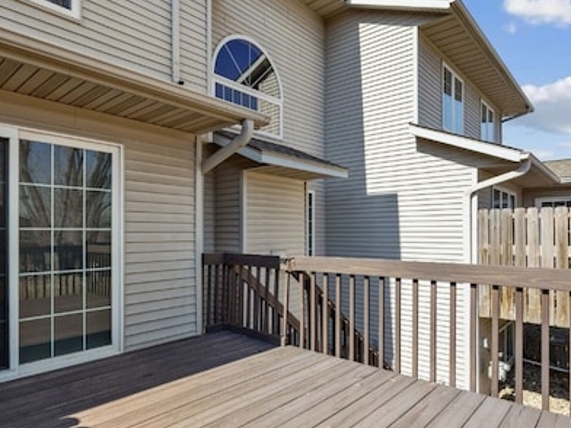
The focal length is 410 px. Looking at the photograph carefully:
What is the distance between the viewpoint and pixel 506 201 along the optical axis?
35.2ft

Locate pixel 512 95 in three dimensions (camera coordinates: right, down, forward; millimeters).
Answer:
(6154, -3275, 12931)

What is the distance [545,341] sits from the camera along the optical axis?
309cm

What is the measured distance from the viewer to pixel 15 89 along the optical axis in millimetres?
2938

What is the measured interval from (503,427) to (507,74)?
34.3 ft

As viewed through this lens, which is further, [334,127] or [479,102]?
[479,102]

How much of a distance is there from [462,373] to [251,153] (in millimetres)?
5352

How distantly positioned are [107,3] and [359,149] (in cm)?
594

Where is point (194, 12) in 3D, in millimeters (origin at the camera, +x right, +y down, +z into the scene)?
(-1134, -2432, 4948)

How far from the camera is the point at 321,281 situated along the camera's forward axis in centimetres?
833

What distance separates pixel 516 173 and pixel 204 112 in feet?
18.4

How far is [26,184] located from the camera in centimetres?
302

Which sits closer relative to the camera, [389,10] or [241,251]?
[241,251]

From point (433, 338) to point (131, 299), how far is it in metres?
2.70

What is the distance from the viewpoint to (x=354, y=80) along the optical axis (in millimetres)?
9006

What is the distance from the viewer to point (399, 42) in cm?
855

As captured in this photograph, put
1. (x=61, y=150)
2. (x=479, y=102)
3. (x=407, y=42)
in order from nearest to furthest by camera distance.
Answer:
(x=61, y=150) → (x=407, y=42) → (x=479, y=102)

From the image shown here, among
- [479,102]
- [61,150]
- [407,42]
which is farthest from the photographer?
[479,102]

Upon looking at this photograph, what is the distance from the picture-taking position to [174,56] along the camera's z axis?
4577 millimetres

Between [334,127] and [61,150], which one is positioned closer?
[61,150]

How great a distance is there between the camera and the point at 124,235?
3785mm

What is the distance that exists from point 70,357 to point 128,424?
139cm

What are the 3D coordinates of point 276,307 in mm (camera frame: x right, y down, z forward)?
(-129, 1010, 4351)
